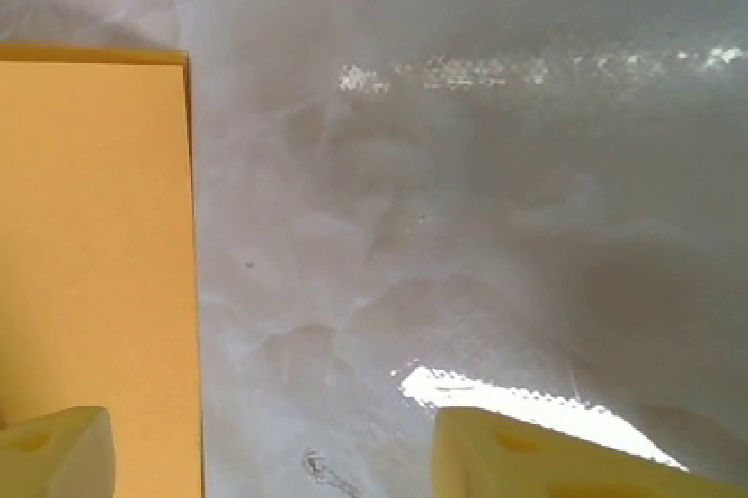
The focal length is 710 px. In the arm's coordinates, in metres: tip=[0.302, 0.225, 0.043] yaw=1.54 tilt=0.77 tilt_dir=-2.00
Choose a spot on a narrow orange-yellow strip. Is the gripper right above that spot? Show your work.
Narrow orange-yellow strip: pixel (56, 240)
Spot straight below the gripper: (408, 357)
Gap right in the image ~ -0.085 m
Gap up in the image ~ 0.007 m
Image right, in the arm's axes = (cos(yaw), sin(yaw)) = (cos(1.54), sin(1.54)) = (0.031, 1.000)
Image up, in the arm's axes = (-sin(yaw), cos(yaw)) = (-1.000, 0.031)
Move = gap right * image right + gap up * image up = -0.085 * (0.031, 1.000) + 0.007 * (-1.000, 0.031) = (-0.010, -0.085) m
Target = tip + move = (0.302, 0.225) + (-0.010, -0.085) = (0.292, 0.140) m
Length of the move = sqrt((-0.010)**2 + (-0.085)**2) = 0.086 m
Lined up (within 0.02 m)? 0.086 >= 0.02, so no
